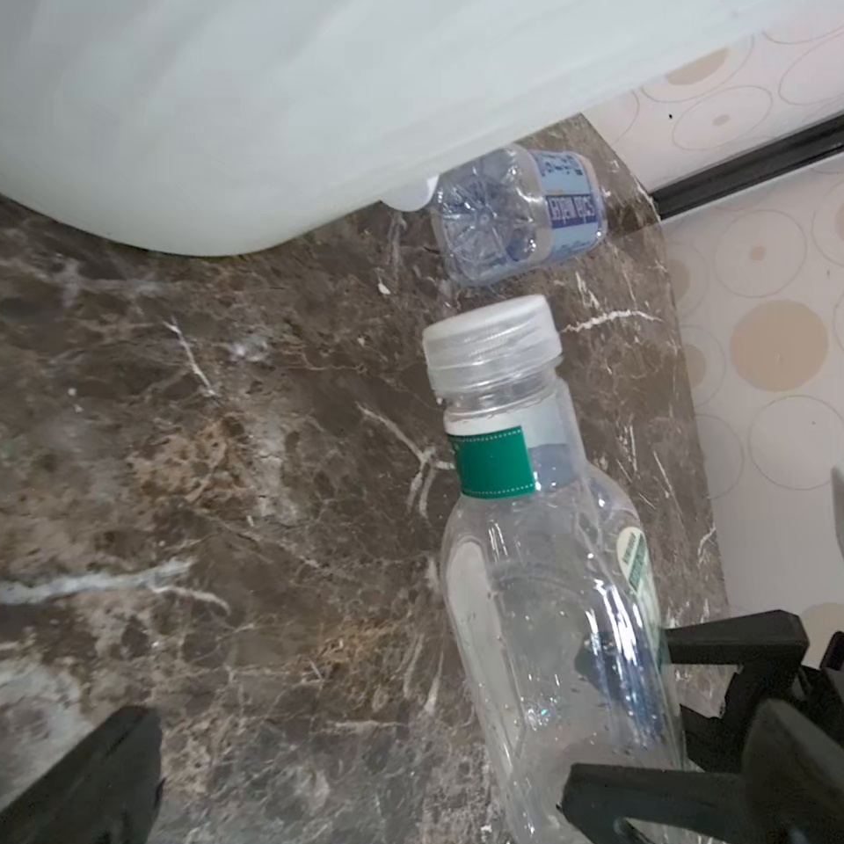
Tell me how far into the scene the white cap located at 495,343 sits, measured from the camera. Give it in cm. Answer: 16.3 cm.
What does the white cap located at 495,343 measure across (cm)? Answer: 2.0 cm.
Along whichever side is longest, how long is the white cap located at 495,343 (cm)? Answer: 3.8 cm.
